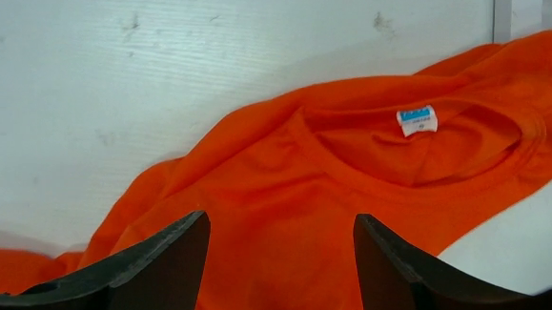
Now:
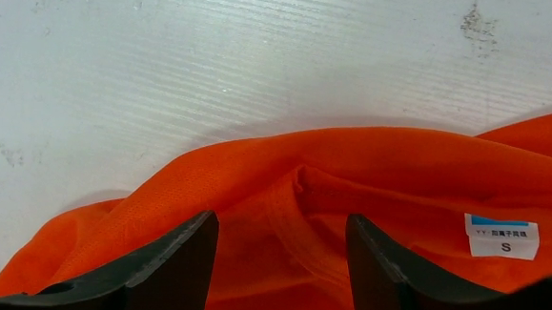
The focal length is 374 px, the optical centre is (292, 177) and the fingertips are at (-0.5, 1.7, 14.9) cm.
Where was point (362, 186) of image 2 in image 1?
[339, 111]
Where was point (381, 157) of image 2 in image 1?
[345, 94]
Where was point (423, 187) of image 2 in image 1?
[371, 106]
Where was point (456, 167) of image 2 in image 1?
[385, 91]
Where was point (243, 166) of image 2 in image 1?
[263, 115]
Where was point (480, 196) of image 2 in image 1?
[403, 102]
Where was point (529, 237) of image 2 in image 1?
[432, 119]
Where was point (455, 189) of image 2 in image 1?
[388, 104]
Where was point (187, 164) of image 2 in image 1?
[227, 122]
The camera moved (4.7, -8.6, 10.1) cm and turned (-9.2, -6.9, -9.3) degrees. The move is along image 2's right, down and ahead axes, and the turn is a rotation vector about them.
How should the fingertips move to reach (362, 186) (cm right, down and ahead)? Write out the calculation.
Same point in image 1: (339, 111)
Lens distortion: small
With the camera's turn undone = (339, 111) rotated by (9.2, 6.9, 9.3) degrees = (404, 57)
Parallax in y = 57 − 186 = -129 px
Pixels from centre = 57 − 177 = -120 px
Depth = (focal length × move down − pixels from centre × move ahead) / parallax = (374 × (-8.6) − (-120) × 10.1) / (-129) = (-3216.4 − (-1212)) / (-129) = -2004.4 / (-129) = 15.5 cm
Right of the camera = (x − centre x) × depth / focal length = (362 − 292) × 15.5 / 374 = 2.9 cm
Down from the camera = (y − centre y) × depth / focal length = (186 − 177) × 15.5 / 374 = 0.4 cm
From the fingertips = (right, down, depth) − fingertips = (2.9, 0.4, 15.5) − (-0.5, 1.7, 14.9) = (3.4, -1.3, 0.6) cm
Would the fingertips close on that exact spot? maybe
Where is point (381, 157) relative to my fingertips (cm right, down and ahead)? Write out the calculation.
Same point in image 1: (345, 94)
Lens distortion: small
With the camera's turn undone = (345, 94) rotated by (9.2, 6.9, 9.3) degrees = (415, 39)
Parallax in y = 39 − 157 = -118 px
Pixels from centre = 39 − 177 = -138 px
Depth = (focal length × move down − pixels from centre × move ahead) / parallax = (374 × (-8.6) − (-138) × 10.1) / (-118) = (-3216.4 − (-1393.8)) / (-118) = -1822.6 / (-118) = 15.4 cm
Right of the camera = (x − centre x) × depth / focal length = (381 − 292) × 15.4 / 374 = 3.7 cm
Down from the camera = (y − centre y) × depth / focal length = (157 − 177) × 15.4 / 374 = -0.8 cm
From the fingertips = (right, down, depth) − fingertips = (3.7, -0.8, 15.4) − (-0.5, 1.7, 14.9) = (4.2, -2.5, 0.5) cm
Would the fingertips close on that exact spot? no
